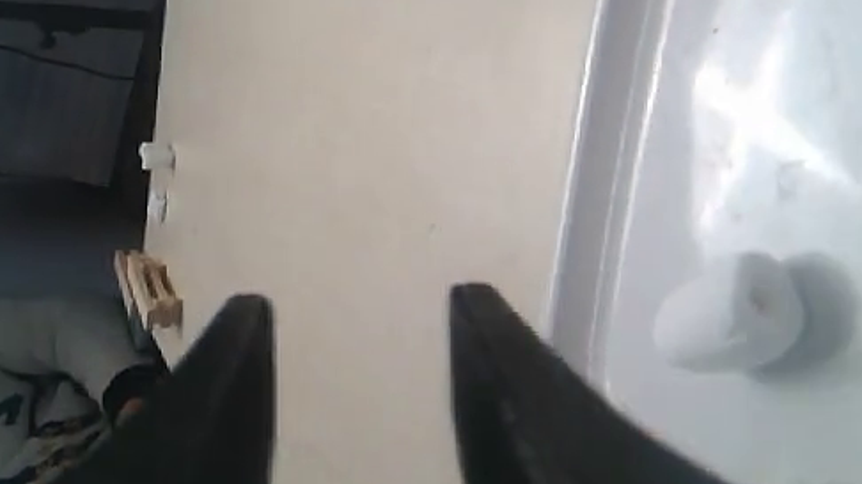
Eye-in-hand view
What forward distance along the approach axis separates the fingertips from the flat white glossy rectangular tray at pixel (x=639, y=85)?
12.1 centimeters

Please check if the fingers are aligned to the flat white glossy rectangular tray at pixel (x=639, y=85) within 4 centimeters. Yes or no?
no

